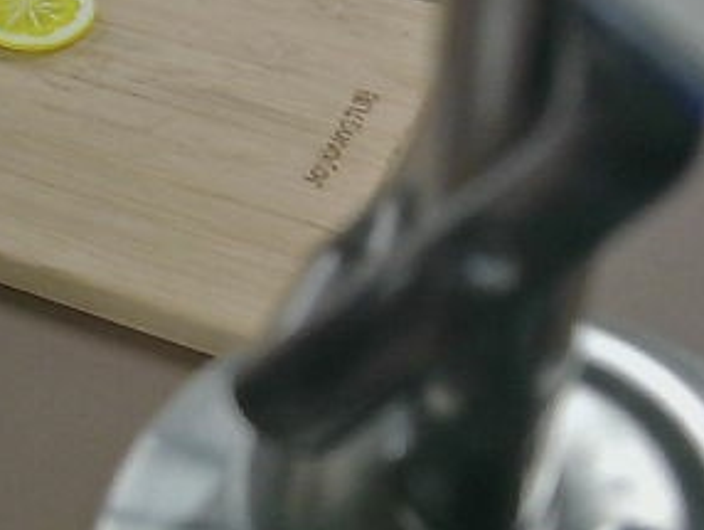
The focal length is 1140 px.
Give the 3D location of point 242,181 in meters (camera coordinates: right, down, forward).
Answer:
(-0.044, -0.034, 0.455)

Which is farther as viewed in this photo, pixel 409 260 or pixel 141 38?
pixel 141 38

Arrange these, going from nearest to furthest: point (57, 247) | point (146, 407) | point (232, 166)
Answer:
point (146, 407)
point (57, 247)
point (232, 166)

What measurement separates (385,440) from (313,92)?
14.04 inches

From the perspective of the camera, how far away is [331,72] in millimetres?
512

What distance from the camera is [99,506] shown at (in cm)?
36.1

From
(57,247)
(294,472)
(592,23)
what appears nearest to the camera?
(592,23)

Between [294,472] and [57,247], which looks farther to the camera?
[57,247]

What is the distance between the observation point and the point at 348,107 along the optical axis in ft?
1.624

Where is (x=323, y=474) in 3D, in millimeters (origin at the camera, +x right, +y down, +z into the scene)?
(-4, 30, 164)

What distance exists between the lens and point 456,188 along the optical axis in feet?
0.425

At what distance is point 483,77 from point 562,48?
1.0 centimetres

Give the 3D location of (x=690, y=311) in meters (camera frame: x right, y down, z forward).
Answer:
(0.130, 0.018, 0.444)

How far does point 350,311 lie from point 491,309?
1.9 centimetres

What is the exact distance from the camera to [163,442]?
19.4 cm

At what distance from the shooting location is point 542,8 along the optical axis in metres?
0.114

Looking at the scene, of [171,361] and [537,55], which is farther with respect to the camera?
[171,361]

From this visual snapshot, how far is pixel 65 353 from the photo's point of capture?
405 mm

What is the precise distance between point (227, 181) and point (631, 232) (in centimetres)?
16.7

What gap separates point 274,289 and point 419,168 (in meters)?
0.280

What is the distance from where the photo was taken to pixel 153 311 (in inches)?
15.99

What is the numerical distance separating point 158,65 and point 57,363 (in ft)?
0.542

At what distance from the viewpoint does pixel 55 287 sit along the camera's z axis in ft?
1.368
